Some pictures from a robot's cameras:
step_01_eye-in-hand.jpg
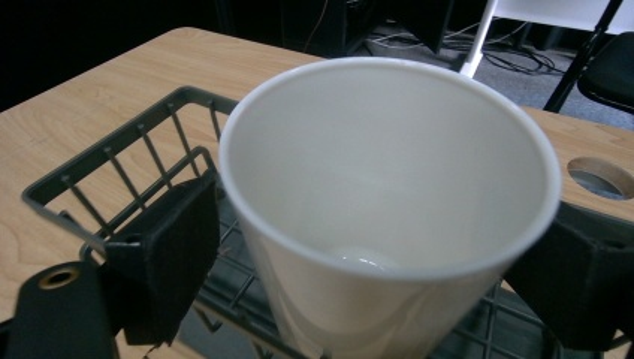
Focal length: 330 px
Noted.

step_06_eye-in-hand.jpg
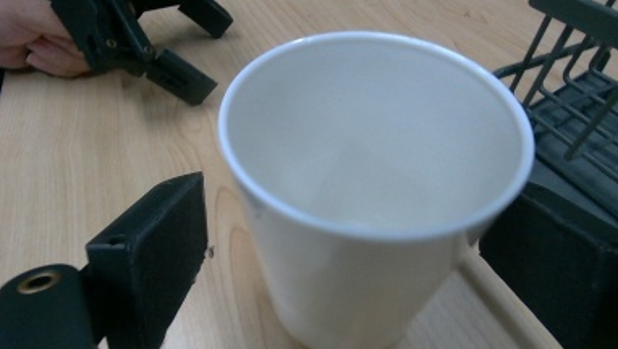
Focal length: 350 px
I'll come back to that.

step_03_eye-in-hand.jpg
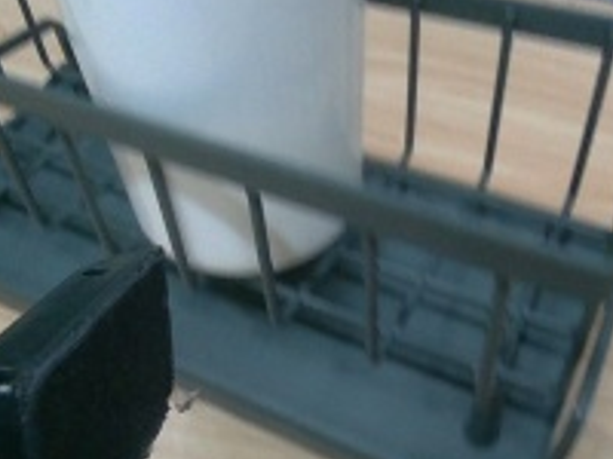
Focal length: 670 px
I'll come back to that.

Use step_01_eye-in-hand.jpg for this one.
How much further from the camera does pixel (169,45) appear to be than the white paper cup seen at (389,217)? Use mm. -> 329 mm.
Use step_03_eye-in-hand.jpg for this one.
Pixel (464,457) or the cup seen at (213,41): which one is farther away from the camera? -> Pixel (464,457).
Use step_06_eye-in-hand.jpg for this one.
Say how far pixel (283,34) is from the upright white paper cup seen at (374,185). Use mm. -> 225 mm.
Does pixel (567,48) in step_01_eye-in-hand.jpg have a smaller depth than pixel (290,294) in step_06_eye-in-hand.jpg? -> No.
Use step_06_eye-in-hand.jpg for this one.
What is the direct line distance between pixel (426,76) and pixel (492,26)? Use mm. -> 274 mm.
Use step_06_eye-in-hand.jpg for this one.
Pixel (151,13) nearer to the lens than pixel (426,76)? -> No.
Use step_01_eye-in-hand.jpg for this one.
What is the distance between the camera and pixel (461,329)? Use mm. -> 155 mm.
